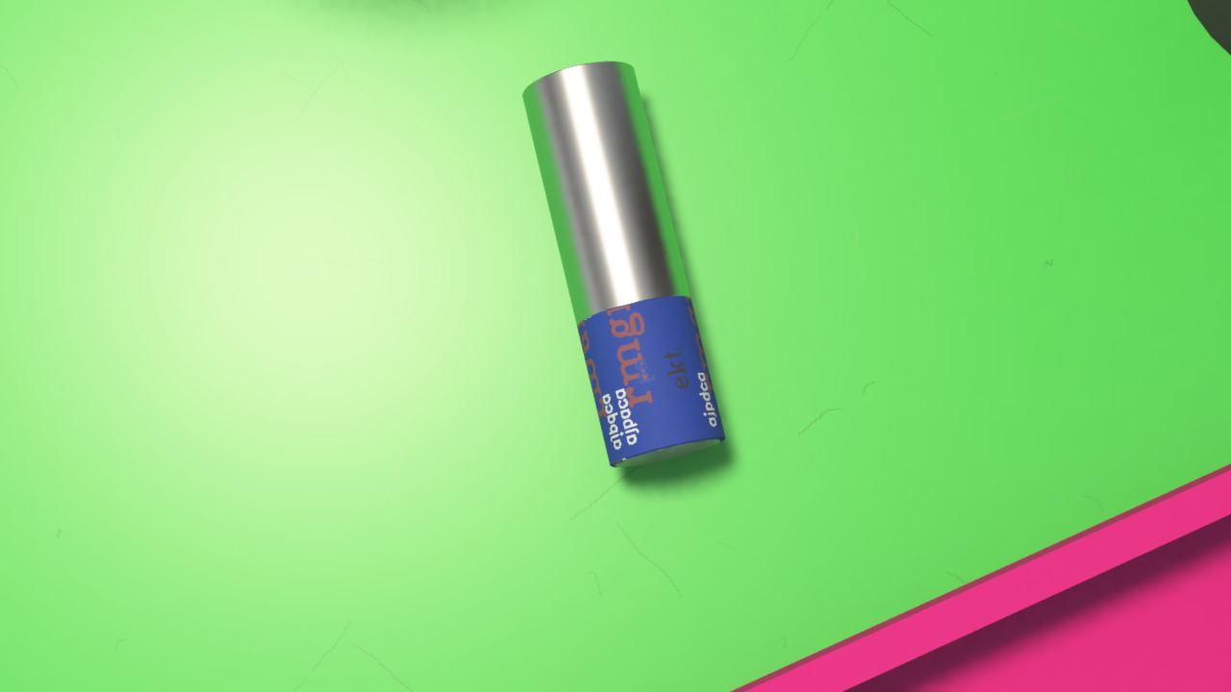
The depth of the battery near (622,264) is 334 millimeters.
The camera sees point (1139,521) at a depth of 324 millimeters.
Seen from the camera, point (1230,311) lies at a depth of 355 millimeters.
